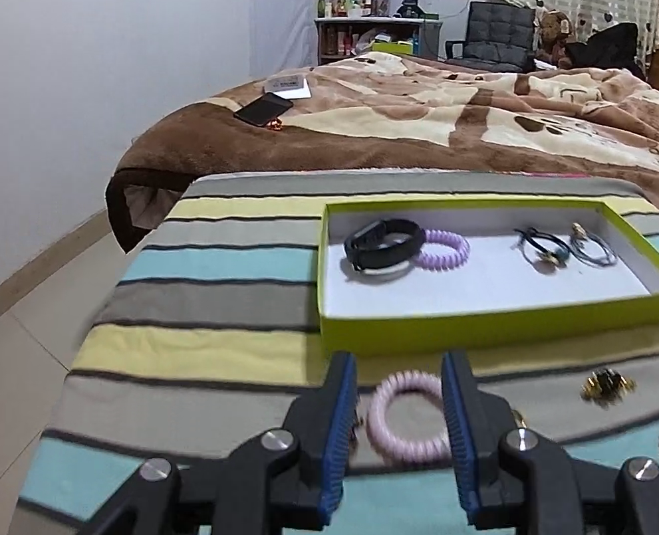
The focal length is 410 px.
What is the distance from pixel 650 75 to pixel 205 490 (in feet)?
9.46

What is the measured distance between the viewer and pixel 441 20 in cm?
230.8

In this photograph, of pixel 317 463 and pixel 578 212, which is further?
pixel 578 212

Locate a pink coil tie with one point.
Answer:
(406, 422)

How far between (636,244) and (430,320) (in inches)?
9.02

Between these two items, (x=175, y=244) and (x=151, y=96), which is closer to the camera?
(x=175, y=244)

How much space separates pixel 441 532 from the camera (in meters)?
0.15

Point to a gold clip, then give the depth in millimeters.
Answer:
[606,387], 197 millimeters

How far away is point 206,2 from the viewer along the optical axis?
5.011 feet

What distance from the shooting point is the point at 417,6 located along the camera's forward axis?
220.2 cm

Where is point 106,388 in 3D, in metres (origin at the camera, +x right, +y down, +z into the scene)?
(-0.147, 0.077, 0.229)

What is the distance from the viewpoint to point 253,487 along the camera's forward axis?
0.07 metres

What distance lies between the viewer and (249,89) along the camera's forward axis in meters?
0.98

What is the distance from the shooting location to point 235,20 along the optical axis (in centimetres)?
173.7

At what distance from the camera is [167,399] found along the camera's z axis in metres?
0.23

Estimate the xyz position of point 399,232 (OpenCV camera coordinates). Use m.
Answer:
(0.058, -0.030, 0.340)

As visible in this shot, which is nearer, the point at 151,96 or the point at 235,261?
the point at 235,261

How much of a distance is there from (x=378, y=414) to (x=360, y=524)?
6.2 centimetres

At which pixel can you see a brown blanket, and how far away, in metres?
[469, 126], 0.856 metres

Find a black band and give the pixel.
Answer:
[383, 242]

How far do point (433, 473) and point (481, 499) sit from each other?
0.423 ft

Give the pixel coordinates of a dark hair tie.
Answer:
(542, 249)

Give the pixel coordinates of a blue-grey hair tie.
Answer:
(592, 250)
